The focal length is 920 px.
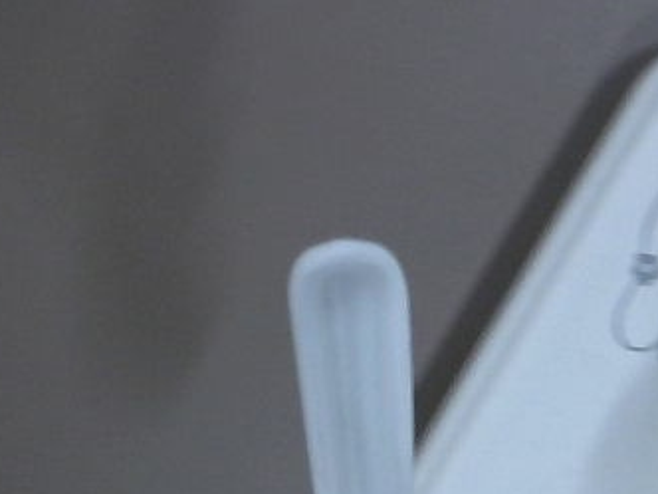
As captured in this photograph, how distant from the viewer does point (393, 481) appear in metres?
0.21

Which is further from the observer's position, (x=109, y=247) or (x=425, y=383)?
(x=425, y=383)

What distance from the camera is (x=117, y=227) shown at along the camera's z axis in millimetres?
245

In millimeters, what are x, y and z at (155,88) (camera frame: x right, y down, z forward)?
(-46, -42, 243)

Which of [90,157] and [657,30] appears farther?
[657,30]

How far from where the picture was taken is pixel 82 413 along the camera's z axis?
0.816 feet

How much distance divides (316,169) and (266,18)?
43mm

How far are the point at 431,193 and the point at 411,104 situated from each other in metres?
0.03

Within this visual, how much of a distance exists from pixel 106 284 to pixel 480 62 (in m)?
0.12

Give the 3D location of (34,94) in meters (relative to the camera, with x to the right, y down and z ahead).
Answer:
(-0.076, -0.039, 0.236)

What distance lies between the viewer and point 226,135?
249 mm

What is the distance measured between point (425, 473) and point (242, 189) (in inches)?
3.84

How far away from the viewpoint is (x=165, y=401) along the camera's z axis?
0.832 ft

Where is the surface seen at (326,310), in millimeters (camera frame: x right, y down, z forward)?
(-1, 14, 204)

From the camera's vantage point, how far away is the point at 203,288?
0.828 feet

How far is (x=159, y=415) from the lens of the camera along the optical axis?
0.833ft

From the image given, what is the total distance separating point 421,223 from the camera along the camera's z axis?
26.5 cm

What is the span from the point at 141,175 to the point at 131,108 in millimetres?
18

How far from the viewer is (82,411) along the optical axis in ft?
0.82

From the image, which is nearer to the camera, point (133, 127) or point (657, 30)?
point (133, 127)

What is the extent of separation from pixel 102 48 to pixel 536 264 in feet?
0.44
